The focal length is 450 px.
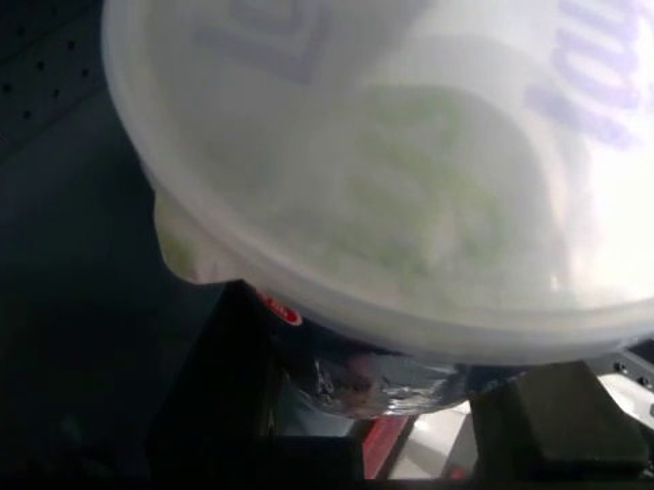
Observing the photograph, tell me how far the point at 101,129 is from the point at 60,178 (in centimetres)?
4.5

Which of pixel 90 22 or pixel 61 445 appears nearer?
pixel 61 445

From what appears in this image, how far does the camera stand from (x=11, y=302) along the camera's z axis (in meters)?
0.254

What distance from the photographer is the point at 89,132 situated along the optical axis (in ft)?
1.007

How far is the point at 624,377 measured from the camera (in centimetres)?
43.0

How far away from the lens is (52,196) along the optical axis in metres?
0.284

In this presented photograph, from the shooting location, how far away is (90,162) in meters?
0.297

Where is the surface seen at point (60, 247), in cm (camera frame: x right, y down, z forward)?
(-16.1, 0.1, 27.0)

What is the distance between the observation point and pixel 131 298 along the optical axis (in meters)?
0.263

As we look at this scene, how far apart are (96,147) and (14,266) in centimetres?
9.2

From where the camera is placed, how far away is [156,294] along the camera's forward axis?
0.266 metres

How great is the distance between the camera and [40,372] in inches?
9.49

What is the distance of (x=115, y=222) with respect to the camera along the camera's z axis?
282 millimetres

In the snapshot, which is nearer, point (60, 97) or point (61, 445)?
point (61, 445)

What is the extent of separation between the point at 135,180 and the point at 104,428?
153 millimetres

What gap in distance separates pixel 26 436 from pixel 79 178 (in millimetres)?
155

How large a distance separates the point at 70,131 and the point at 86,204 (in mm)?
60

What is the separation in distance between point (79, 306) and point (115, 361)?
0.039 m

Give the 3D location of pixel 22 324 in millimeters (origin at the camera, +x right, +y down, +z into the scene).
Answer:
(-171, 45, 250)

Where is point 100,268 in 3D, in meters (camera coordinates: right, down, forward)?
(-0.136, 0.015, 0.268)
